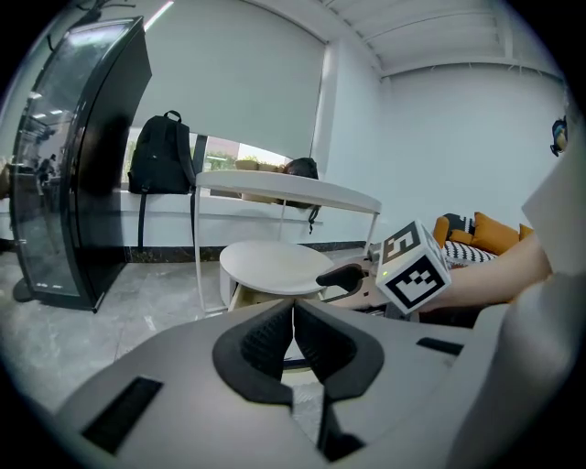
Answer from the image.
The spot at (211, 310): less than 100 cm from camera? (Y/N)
Y.

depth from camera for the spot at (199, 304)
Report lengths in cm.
~44.5 cm.

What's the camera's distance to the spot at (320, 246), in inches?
~51.0 in.

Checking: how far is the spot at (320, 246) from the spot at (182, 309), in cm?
~113.0 cm.

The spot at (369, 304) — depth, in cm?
~15.6 cm.

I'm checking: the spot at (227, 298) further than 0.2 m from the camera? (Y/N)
Y.

